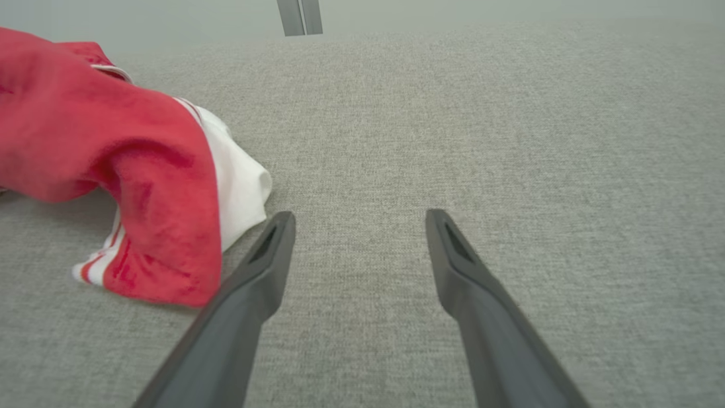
1. Looking at this photo, would you say point (229, 73) is nearer to the camera than point (675, 260)? (yes/no)
No
2. From where the camera stands, is point (554, 45) or point (246, 119) closer? Reply in plain English.
Comparing point (554, 45) and point (246, 119), the smaller distance from the camera belongs to point (246, 119).
3. If I'm looking through this camera, how far away is point (187, 54)? Reply in plain English.
The depth of point (187, 54) is 30.3 cm.
4. Estimate how far point (229, 73) lies from point (352, 59) in the physical scene. Reply in plain English.
From point (352, 59) to point (229, 73) it is 10.2 cm.
5. What's the depth to point (352, 59)? Reply in plain English.
Point (352, 59) has a depth from the camera of 26.2 cm.
6. Could you estimate how far point (181, 114) is from the camera? Reply in plain English.
Point (181, 114) lies at roughly 12.4 cm from the camera.
7. Judging from the image, how far is point (181, 114) from point (246, 119)? Reply in plain English.
Point (181, 114) and point (246, 119) sit about 8.5 cm from each other.
